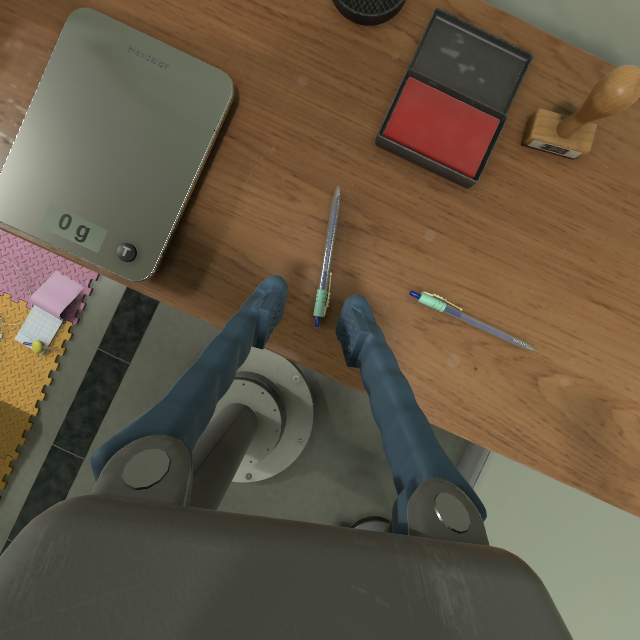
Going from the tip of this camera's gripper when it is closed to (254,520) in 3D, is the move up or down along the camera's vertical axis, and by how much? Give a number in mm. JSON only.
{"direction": "down", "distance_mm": 46}

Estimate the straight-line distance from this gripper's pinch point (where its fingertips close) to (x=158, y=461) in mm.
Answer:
126

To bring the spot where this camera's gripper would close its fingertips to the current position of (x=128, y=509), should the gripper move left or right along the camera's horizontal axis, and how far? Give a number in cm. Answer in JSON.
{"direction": "left", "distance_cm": 2.9}

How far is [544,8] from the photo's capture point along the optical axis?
273 mm

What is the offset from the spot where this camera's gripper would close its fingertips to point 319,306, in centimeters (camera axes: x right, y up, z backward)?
(0.4, 0.6, -9.2)

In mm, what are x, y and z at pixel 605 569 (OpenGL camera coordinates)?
(624, -545, -584)

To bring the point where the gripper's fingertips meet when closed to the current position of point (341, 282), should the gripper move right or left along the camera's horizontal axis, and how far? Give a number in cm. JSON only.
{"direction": "right", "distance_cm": 2.7}

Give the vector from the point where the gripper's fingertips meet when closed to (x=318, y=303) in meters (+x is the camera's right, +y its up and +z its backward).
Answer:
(0.003, 0.009, -0.092)

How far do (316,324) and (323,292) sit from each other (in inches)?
1.30

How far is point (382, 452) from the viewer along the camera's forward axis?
1.094 metres

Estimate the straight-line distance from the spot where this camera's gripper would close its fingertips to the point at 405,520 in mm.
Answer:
124

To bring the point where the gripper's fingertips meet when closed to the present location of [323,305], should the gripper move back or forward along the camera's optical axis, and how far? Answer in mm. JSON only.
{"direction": "forward", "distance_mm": 93}

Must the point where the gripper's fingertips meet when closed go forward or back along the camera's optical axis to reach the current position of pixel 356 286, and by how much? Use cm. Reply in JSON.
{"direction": "forward", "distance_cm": 10.2}

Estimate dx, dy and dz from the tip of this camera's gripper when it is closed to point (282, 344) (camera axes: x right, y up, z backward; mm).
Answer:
(-34, -33, -102)

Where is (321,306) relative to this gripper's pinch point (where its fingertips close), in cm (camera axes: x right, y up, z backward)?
(0.6, 0.6, -9.2)

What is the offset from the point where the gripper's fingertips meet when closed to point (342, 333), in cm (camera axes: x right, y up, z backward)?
(1.9, -1.7, 0.6)

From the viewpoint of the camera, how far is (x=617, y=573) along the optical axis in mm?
565

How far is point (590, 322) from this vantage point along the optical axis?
0.283 m
